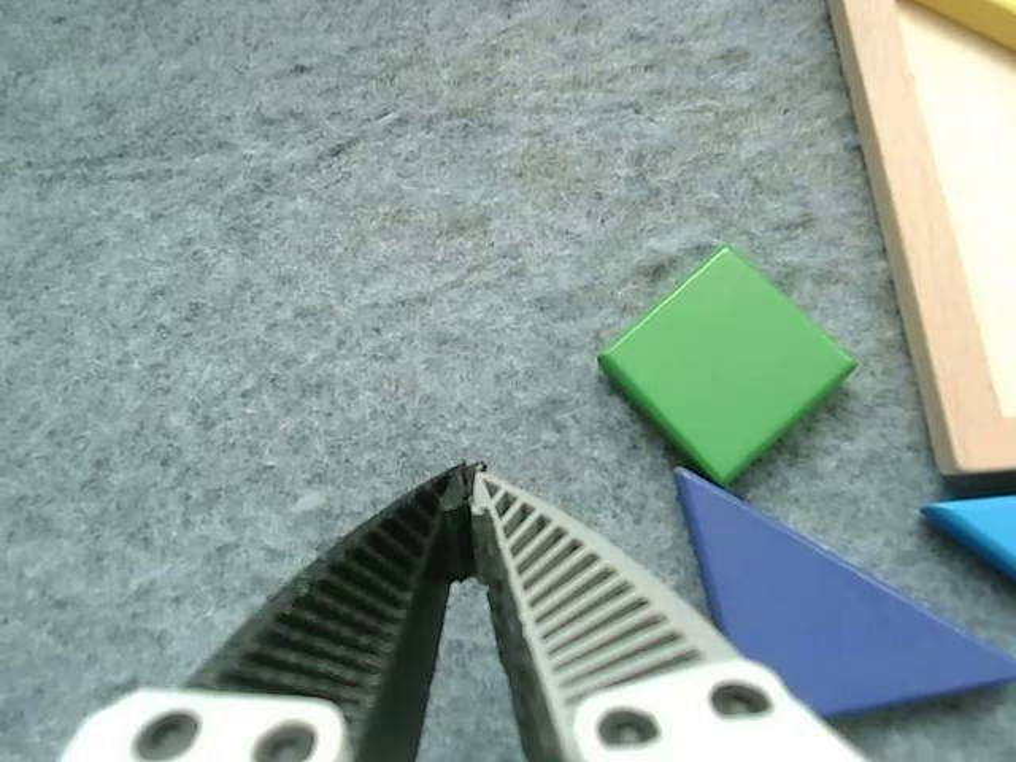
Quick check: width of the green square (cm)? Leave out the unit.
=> 3.5
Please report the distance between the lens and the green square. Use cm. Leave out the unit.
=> 13.7
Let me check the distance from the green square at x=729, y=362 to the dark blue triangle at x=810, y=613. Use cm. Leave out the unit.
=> 4.7
